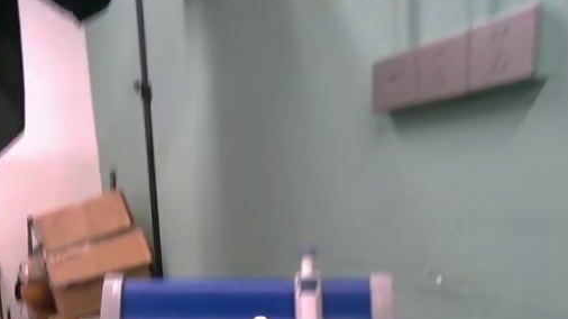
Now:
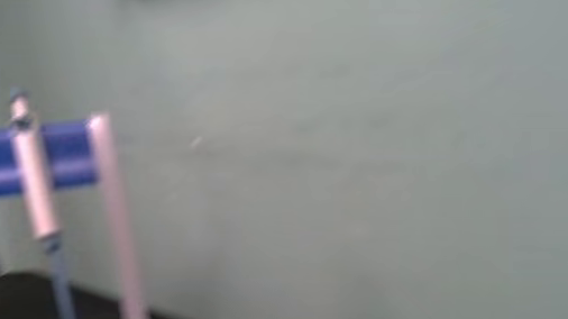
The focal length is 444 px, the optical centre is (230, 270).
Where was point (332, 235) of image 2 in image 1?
out of view
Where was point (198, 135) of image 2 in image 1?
[442, 274]
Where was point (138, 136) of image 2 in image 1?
[368, 262]
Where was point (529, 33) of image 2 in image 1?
out of view
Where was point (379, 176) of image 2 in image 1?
out of view
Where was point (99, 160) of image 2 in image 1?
out of view
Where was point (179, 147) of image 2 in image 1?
[415, 282]
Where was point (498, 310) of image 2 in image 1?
out of view
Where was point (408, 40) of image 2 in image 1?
out of view
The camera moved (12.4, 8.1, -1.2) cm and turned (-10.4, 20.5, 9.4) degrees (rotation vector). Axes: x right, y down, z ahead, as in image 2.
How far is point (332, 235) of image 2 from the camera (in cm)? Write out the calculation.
In image 1: out of view, so can't triangulate
Depth by eye ≈ 73.1 cm
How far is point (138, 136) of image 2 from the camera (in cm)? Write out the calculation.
In image 1: (368, 262)
Lens distortion: small
With the camera's turn undone = (368, 262) rotated by (10.4, -20.5, -9.4) degrees = (197, 173)
Disparity in x = 197 − 138 = 59 px
Pixels from centre = 197 − 230 = -33 px
Depth = (focal length × move right − pixels from centre × move ahead) / disparity = (444 × 12.4 − (-33) × (-1.2)) / 59 = (5505.6 − 39.6) / 59 = 5466 / 59 = 92.6 cm
